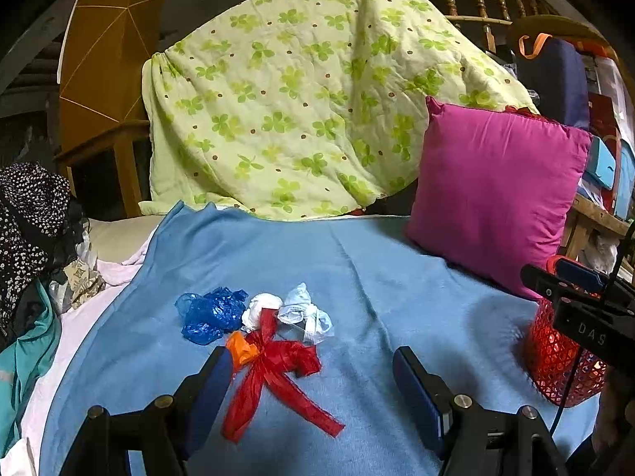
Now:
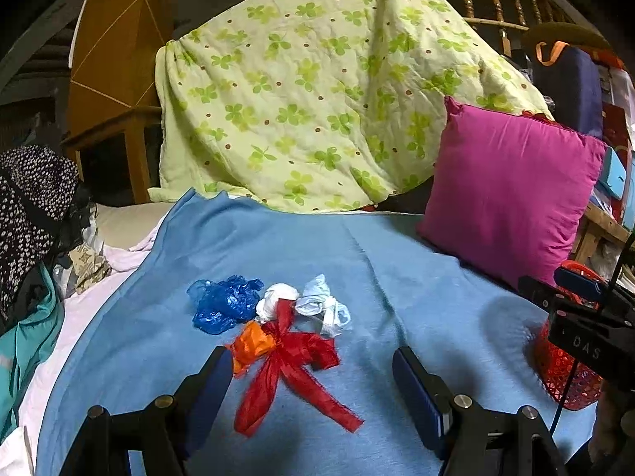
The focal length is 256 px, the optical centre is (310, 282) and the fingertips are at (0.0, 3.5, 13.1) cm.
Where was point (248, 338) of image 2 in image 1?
[232, 348]
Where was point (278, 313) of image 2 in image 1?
[261, 322]
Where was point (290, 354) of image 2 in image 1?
[272, 362]
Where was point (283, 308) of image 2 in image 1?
[266, 317]
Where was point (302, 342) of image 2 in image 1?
[284, 350]
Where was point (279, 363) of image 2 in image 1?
[263, 370]
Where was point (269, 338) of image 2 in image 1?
[252, 347]
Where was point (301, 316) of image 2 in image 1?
[284, 324]
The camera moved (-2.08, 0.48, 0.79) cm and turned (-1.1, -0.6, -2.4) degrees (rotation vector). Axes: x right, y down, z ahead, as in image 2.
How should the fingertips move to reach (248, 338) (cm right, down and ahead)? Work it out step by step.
Same point in image 1: (232, 348)
Lens distortion: too large to triangulate
Depth ~ 27.8 cm
Right of the camera ~ -7.1 cm
Down from the camera ~ 6.3 cm
From the fingertips = (right, down, depth) - fingertips = (-7.1, 6.3, 27.8) - (0.0, 3.5, 13.1) = (-7.1, 2.8, 14.7) cm
Would closing now pinch that exact spot? no
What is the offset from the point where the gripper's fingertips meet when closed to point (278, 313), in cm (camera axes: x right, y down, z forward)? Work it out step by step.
Same point in image 1: (261, 322)
Lens distortion: small
Corrected for the turn = (261, 322) rotated by (1.1, 0.6, 2.4) degrees = (262, 315)
Shift in x = 262 - 278 = -16 px
Pixels from centre = 262 - 310 = -48 px
Depth = (focal length * move right - pixels from centre * move ahead) / shift = (256 * (-2.08) - (-48) * 0.79) / (-16) = (-532.48 - (-37.92)) / (-16) = -494.56 / (-16) = 30.9 cm
Right of the camera = (x - centre x) * depth / focal length = (278 - 310) * 30.9 / 256 = -3.9 cm
Down from the camera = (y - centre y) * depth / focal length = (313 - 282) * 30.9 / 256 = 3.7 cm
From the fingertips = (right, down, depth) - fingertips = (-3.9, 3.7, 30.9) - (0.0, 3.5, 13.1) = (-3.9, 0.2, 17.8) cm
Would closing now pinch that exact spot? no
